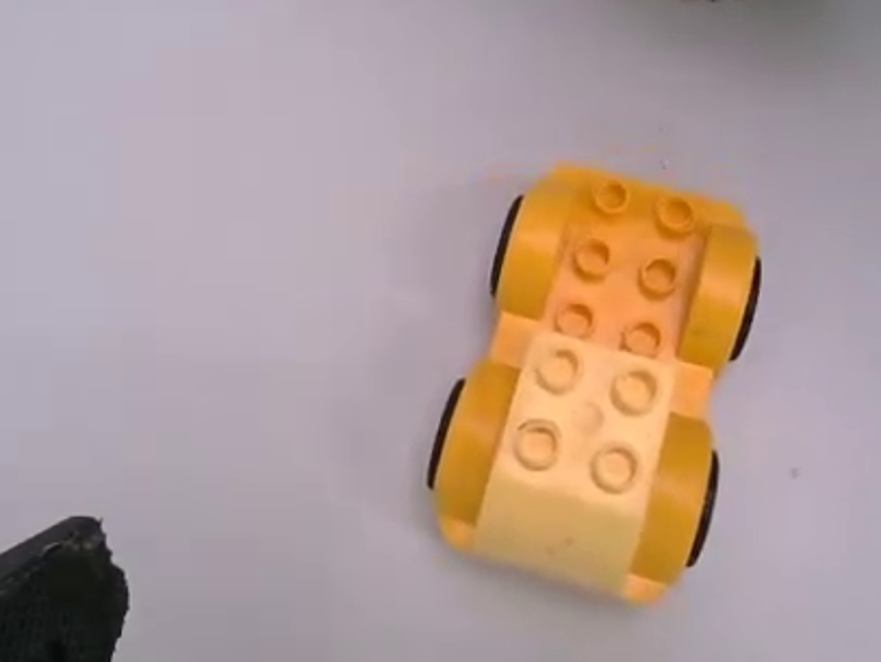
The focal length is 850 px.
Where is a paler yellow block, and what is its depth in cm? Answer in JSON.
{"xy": [573, 472], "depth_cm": 16.8}
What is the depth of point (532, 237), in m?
0.193
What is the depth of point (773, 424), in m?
0.208
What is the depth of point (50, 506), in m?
0.203
